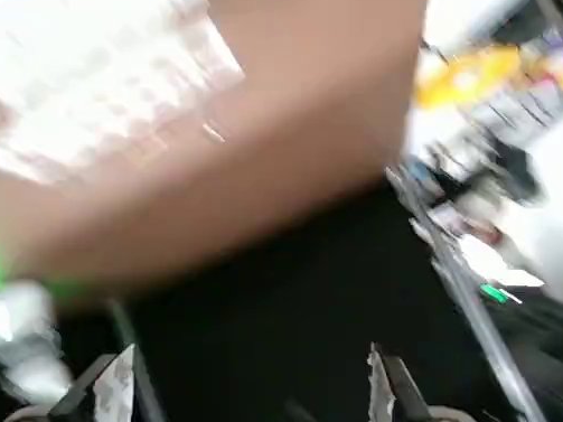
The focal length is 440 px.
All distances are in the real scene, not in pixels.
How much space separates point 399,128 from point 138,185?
0.642 m

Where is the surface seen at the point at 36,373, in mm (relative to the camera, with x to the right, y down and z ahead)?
(-520, 344, 898)

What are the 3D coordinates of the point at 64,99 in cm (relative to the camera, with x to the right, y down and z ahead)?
(-23.4, -12.1, 46.6)

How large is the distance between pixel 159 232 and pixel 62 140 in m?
0.515

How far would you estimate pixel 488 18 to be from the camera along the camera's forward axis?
0.719 metres

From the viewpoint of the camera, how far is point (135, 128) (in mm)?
582

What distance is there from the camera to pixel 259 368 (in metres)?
1.504

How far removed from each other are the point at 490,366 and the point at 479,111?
30.61 inches

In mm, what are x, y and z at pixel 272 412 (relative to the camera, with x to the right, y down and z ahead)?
(-31, 692, 1468)

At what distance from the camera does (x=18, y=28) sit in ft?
1.174

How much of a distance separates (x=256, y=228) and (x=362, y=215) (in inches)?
14.76

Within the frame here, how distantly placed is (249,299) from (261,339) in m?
0.148

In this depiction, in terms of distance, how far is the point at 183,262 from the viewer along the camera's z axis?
1.434m

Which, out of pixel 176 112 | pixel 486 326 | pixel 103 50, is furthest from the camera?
pixel 486 326

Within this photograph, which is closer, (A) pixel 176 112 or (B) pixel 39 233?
(A) pixel 176 112

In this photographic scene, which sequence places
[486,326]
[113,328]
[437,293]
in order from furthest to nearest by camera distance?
[113,328] > [437,293] > [486,326]

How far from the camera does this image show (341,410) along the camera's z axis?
1422 mm

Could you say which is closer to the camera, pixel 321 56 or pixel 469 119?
pixel 321 56

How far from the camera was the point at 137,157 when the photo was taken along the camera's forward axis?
0.654 m

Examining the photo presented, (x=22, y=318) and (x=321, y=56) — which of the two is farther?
(x=22, y=318)

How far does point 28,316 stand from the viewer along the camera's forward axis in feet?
3.049

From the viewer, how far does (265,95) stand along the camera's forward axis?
652mm

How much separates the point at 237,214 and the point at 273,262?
17.27 inches
